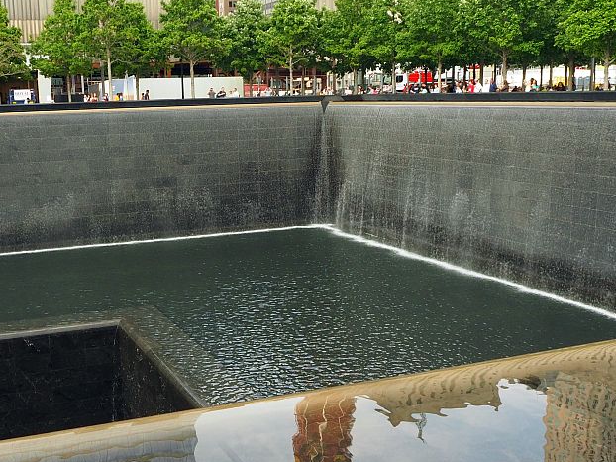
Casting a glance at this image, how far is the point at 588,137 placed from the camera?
46.7ft

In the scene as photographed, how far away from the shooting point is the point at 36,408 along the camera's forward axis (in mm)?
10593

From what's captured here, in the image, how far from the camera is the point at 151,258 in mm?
17959

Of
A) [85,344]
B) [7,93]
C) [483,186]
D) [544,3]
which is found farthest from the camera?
[7,93]

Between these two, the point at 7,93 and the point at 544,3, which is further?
the point at 7,93

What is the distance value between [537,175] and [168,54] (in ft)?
92.5

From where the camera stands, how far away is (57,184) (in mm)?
19640

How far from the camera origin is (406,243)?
61.1 ft

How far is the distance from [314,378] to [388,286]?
5.26 m

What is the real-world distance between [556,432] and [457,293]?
9944mm

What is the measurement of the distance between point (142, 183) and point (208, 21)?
68.5ft

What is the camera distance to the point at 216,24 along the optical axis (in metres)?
39.9

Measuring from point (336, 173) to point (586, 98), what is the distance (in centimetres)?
811

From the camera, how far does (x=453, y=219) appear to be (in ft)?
56.5

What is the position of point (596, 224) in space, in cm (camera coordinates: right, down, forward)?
(442, -9, 1383)

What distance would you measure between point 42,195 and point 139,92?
25.2m

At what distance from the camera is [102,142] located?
20.2 m

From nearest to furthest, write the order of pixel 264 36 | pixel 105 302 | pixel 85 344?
pixel 85 344 < pixel 105 302 < pixel 264 36

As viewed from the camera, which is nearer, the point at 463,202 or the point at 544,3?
the point at 463,202

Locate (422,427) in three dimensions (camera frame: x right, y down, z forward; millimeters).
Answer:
(607, 1046, 4655)

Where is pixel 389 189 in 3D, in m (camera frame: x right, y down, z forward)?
(1.78, -0.90, 19.51)

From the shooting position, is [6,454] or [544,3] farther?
[544,3]

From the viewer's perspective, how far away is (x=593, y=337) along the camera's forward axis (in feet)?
39.5
